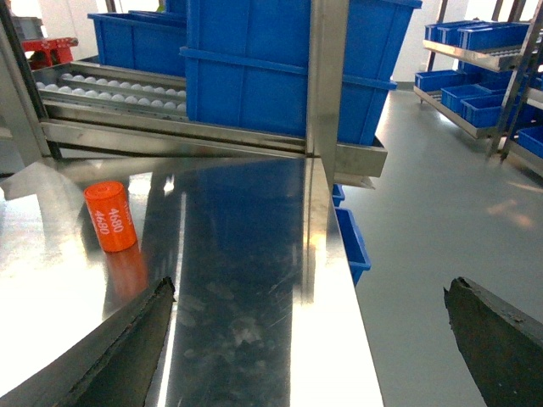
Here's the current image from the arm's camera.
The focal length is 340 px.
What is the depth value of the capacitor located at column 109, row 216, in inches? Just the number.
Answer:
16.5
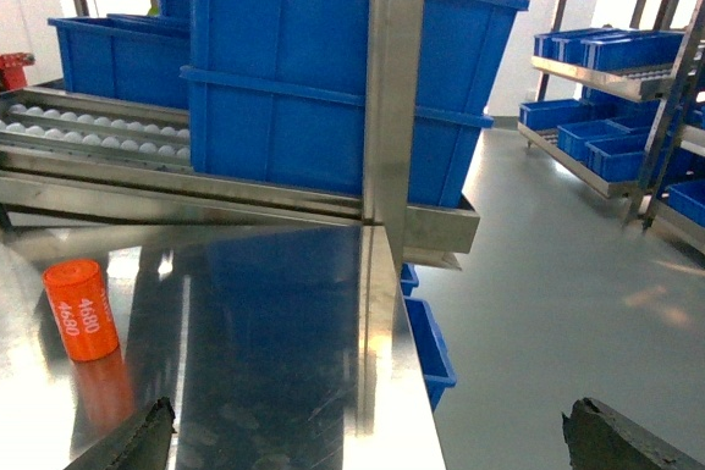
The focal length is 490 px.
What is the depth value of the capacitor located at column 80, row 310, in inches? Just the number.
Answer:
16.5
